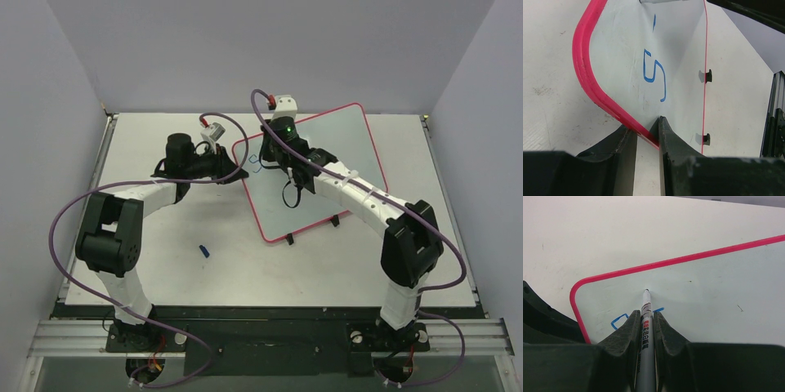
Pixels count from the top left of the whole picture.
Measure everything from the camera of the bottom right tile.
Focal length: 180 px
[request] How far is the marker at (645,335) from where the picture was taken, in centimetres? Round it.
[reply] 11 cm
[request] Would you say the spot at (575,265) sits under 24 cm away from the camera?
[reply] Nope
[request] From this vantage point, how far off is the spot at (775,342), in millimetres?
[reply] 219 mm
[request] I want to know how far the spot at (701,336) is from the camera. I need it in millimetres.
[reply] 210 mm
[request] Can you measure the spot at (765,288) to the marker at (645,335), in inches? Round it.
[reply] 6 in
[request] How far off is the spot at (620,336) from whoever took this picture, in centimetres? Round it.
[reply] 9 cm
